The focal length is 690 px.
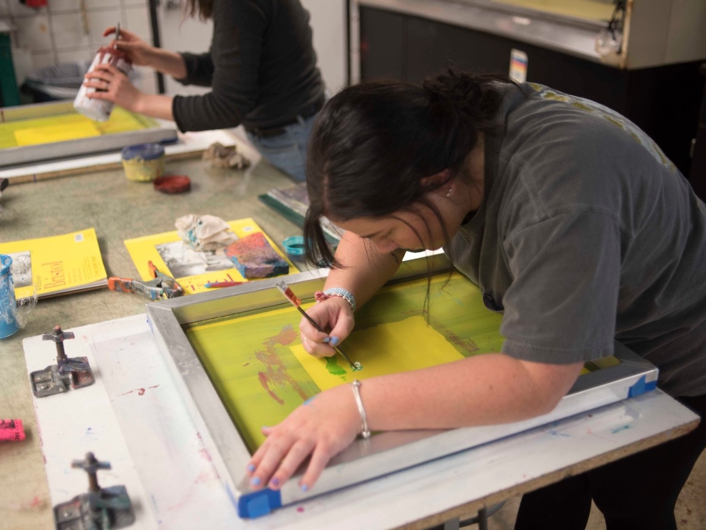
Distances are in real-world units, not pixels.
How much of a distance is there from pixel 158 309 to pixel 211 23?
350cm

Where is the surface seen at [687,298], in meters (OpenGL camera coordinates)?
(0.52, -0.05, -1.08)

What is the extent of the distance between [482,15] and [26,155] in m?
2.39

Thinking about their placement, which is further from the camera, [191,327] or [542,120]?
[191,327]

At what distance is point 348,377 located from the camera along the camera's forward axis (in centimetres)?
109

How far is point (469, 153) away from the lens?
3.15ft

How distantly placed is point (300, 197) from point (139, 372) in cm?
83

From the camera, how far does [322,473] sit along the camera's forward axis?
87 cm

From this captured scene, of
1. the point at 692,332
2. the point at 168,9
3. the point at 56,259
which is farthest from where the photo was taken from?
the point at 168,9

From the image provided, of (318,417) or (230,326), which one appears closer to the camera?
(318,417)

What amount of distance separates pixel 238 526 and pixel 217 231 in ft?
2.93

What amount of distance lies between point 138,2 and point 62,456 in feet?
12.4

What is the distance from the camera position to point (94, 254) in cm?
160

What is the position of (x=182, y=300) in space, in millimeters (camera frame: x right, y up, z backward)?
(-307, -63, -1244)

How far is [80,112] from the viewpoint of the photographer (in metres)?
1.94

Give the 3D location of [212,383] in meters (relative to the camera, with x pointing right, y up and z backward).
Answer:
(-0.21, -0.18, -1.05)

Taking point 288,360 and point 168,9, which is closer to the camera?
point 288,360

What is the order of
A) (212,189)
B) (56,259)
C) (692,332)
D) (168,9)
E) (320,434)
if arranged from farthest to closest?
(168,9) → (212,189) → (56,259) → (692,332) → (320,434)

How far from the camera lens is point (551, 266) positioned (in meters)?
0.85

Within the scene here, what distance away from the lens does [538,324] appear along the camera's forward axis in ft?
2.82

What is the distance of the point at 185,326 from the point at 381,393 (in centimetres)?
45

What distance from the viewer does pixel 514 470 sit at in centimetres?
92

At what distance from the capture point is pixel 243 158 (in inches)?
85.9
